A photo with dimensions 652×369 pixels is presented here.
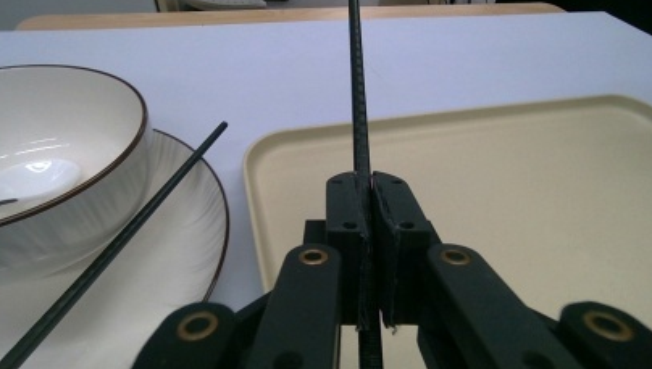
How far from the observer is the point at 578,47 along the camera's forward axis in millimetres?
430

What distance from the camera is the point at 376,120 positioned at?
0.884 feet

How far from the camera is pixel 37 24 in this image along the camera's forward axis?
0.387m

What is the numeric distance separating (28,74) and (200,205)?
0.356ft

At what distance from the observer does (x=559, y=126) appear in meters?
0.302

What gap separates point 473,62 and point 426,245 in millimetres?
364

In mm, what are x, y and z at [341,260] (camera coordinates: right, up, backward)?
(3, -15, -70)

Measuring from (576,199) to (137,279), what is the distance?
28.2 cm

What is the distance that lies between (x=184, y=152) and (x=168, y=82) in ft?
0.432

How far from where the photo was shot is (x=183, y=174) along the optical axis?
0.186 metres

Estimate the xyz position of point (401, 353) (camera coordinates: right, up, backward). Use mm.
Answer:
(35, -79, -164)

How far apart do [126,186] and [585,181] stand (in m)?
0.297

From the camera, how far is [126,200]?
15.3 centimetres

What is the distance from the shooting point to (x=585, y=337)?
53 millimetres

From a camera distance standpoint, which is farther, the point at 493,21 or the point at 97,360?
the point at 493,21

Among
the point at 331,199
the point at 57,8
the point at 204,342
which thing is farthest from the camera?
the point at 57,8

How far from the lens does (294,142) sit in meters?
0.255

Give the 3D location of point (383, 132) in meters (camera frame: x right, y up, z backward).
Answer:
(0.045, 0.040, -0.273)

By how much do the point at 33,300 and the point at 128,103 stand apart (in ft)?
0.337

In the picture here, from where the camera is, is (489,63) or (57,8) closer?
(489,63)

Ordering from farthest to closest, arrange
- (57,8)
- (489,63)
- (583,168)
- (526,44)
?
1. (57,8)
2. (526,44)
3. (489,63)
4. (583,168)

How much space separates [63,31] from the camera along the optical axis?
0.350m

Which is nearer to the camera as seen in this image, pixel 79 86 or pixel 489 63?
pixel 79 86
